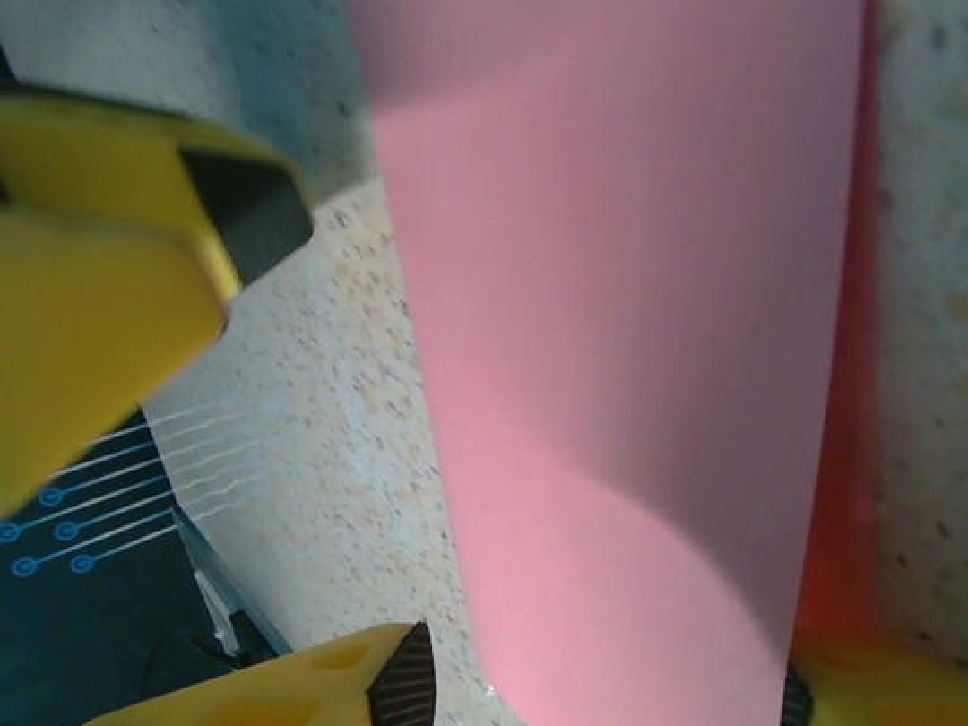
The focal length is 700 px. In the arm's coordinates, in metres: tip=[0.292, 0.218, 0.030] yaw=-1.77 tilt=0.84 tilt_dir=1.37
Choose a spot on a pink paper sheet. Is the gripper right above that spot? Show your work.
Pink paper sheet: at (615, 138)
Where the gripper would land: (696, 579)
Offset right in the picture ≈ -0.018 m
Offset up in the picture ≈ 0.062 m
Picture right, in the arm's axes = (cos(yaw), sin(yaw)) = (cos(-1.77), sin(-1.77)) = (-0.198, -0.980)
Picture up, in the arm's axes = (-sin(yaw), cos(yaw)) = (0.980, -0.198)
Move = offset right × picture right + offset up × picture up = -0.018 × (-0.198, -0.980) + 0.062 × (0.980, -0.198) = (0.064, 0.005) m
New position = tip + move = (0.292, 0.218) + (0.064, 0.005) = (0.356, 0.223) m
Distance to move = √(0.064² + 0.005²) = 0.064 m
Lined up (within 0.02 m)? 0.064 ≥ 0.02, so no
